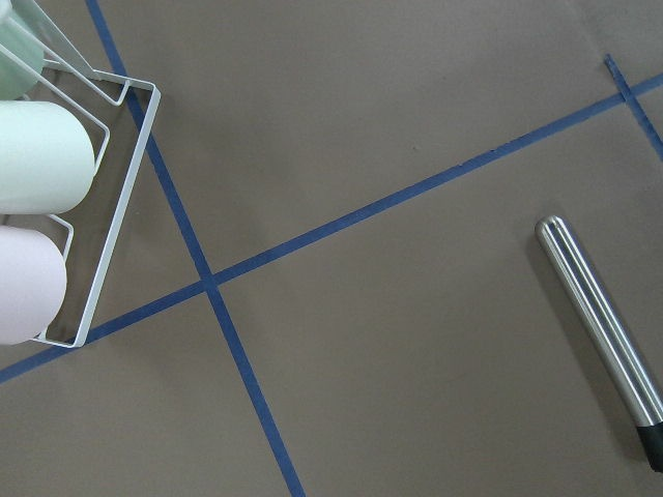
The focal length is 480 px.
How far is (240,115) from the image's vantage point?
419 mm

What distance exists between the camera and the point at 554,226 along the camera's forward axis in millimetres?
396

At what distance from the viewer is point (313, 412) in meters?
0.379

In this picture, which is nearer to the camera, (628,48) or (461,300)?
(461,300)

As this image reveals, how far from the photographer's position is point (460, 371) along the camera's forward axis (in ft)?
1.263

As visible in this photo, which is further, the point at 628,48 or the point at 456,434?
the point at 628,48

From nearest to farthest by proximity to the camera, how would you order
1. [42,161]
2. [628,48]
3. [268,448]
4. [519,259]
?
[42,161] → [268,448] → [519,259] → [628,48]

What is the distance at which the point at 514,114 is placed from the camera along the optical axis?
1.382ft

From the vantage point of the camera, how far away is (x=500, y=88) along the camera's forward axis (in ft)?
1.395

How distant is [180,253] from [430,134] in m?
0.235

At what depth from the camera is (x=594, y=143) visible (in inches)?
16.44

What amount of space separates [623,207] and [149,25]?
1.454ft

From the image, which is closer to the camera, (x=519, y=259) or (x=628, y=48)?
(x=519, y=259)

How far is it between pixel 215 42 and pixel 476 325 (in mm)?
333

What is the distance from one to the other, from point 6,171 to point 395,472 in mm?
331

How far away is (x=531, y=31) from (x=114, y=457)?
0.504 m

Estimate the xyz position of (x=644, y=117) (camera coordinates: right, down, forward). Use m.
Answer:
(0.275, -0.118, 0.422)

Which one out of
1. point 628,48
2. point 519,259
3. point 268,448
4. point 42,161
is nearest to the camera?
point 42,161

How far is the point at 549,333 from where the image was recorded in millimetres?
390

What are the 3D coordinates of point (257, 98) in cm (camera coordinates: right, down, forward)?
(-6.5, -13.3, 42.1)

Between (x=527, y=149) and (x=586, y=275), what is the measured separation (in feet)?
0.384

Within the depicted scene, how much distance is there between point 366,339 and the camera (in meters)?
0.389

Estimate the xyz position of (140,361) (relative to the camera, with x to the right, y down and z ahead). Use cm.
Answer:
(-15.3, 8.8, 38.4)
